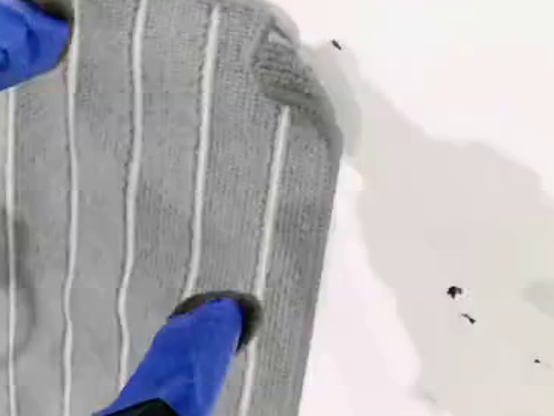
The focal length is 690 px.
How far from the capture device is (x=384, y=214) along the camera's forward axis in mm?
182

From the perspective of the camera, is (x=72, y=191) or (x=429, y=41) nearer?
(x=429, y=41)

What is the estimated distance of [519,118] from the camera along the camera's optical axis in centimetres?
16.1

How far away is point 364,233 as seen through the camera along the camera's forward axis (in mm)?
186

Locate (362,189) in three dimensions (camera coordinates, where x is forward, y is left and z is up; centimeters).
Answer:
(18.3, -2.3, 0.5)

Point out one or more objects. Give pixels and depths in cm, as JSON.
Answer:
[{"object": "towel", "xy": [98, 180], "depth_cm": 21.9}]

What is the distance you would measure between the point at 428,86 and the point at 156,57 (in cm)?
7.8

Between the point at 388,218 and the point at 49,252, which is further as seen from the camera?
the point at 49,252

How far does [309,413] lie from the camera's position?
0.208 meters

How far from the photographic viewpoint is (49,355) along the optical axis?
0.827ft

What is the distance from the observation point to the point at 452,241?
0.175 metres

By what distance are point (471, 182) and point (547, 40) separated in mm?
36

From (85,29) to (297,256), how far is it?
9.3 cm

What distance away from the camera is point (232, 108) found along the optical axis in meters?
0.191

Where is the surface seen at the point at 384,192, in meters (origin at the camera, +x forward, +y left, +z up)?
(0.180, -0.028, 0.004)

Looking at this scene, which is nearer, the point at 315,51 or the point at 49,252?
the point at 315,51

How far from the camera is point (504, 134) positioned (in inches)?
6.42
